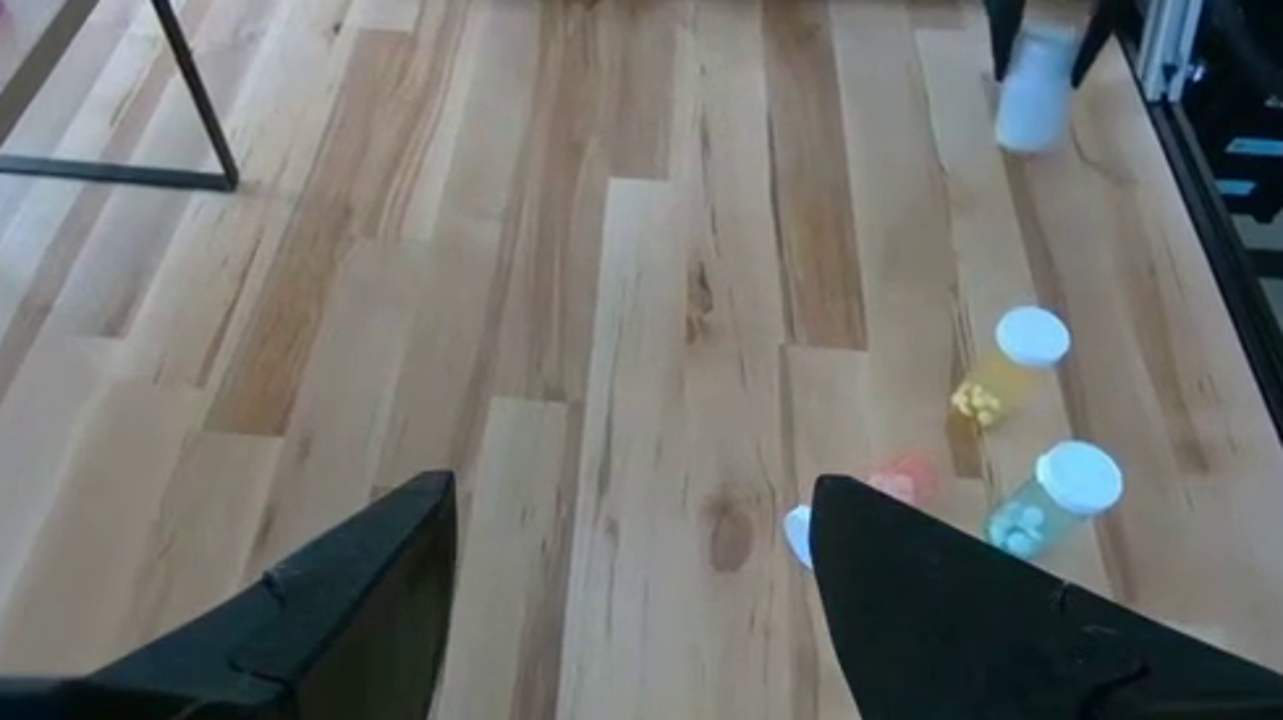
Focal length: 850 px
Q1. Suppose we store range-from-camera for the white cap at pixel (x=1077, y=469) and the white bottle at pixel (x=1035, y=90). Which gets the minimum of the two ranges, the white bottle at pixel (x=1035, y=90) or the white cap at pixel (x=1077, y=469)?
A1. the white cap

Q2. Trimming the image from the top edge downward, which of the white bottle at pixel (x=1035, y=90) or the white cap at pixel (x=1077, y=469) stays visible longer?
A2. the white cap

